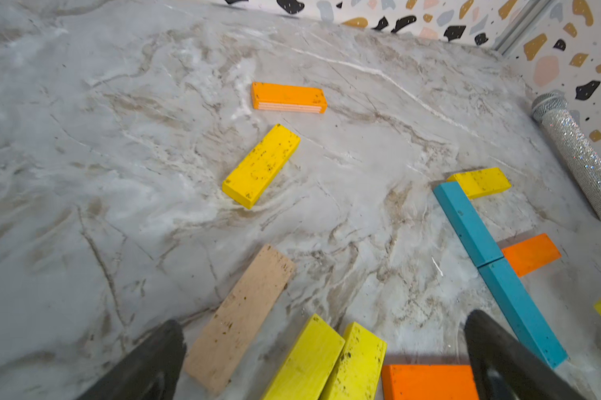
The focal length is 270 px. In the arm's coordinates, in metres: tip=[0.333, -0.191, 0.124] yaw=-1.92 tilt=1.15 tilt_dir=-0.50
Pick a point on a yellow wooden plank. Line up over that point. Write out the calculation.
Yellow wooden plank: at (293, 392)
Spot straight below the gripper: (261, 364)
Offset right in the image ≈ 0.019 m
Offset up in the image ≈ -0.013 m
Image right, in the arm's axes = (cos(yaw), sin(yaw)) = (cos(-1.92), sin(-1.92)) = (-0.342, -0.940)
Image up, in the arm's axes = (-sin(yaw), cos(yaw)) = (0.940, -0.342)
Move = offset right × image right + offset up × image up = 0.019 × (-0.342, -0.940) + (-0.013) × (0.940, -0.342) = (-0.019, -0.013) m
New position = tip + move = (0.333, -0.191) + (-0.019, -0.013) = (0.314, -0.204) m
Length of the move = √((-0.019)² + (-0.013)²) = 0.023 m
Lined up to begin with (within 0.02 m)? 0.023 ≥ 0.02, so no
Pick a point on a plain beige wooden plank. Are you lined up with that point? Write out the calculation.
Plain beige wooden plank: at (218, 350)
Spot straight below the gripper: (261, 364)
Offset right in the image ≈ -0.030 m
Offset up in the image ≈ 0.005 m
Image right, in the arm's axes = (cos(yaw), sin(yaw)) = (cos(-1.92), sin(-1.92)) = (-0.342, -0.940)
Image up, in the arm's axes = (-sin(yaw), cos(yaw)) = (0.940, -0.342)
Move = offset right × image right + offset up × image up = -0.030 × (-0.342, -0.940) + 0.005 × (0.940, -0.342) = (0.015, 0.026) m
New position = tip + move = (0.333, -0.191) + (0.015, 0.026) = (0.348, -0.165) m
Length of the move = √(0.015² + 0.026²) = 0.030 m
Lined up (within 0.02 m)? 0.030 ≥ 0.02, so no
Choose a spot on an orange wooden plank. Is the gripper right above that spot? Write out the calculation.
Orange wooden plank: at (534, 253)
Spot straight below the gripper: (261, 364)
Offset right in the image ≈ 0.285 m
Offset up in the image ≈ 0.103 m
Image right, in the arm's axes = (cos(yaw), sin(yaw)) = (cos(-1.92), sin(-1.92)) = (-0.342, -0.940)
Image up, in the arm's axes = (-sin(yaw), cos(yaw)) = (0.940, -0.342)
Move = offset right × image right + offset up × image up = 0.285 × (-0.342, -0.940) + 0.103 × (0.940, -0.342) = (-0.001, -0.303) m
New position = tip + move = (0.333, -0.191) + (-0.001, -0.303) = (0.332, -0.494) m
Length of the move = √((-0.001)² + (-0.303)²) = 0.303 m
Lined up (within 0.02 m)? 0.303 ≥ 0.02, so no
